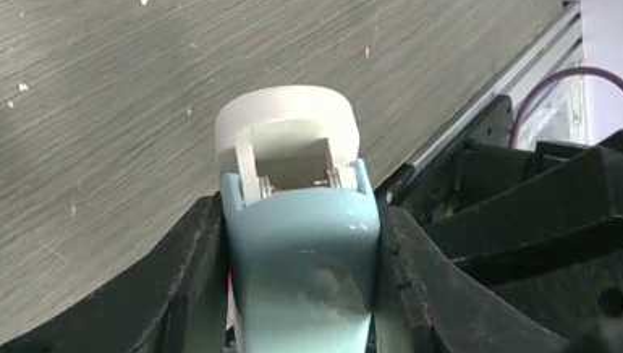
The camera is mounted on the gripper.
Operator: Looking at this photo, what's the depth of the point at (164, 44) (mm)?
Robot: Somewhere near 334 mm.
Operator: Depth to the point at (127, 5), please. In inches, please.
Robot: Estimated at 12.4 in.
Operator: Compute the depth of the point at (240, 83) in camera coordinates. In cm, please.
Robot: I'd estimate 37.9 cm.
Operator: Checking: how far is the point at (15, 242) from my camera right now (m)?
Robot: 0.292 m from the camera.
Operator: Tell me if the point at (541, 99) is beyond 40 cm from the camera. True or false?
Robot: True
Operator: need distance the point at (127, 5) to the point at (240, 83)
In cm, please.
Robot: Looks like 8.4 cm.
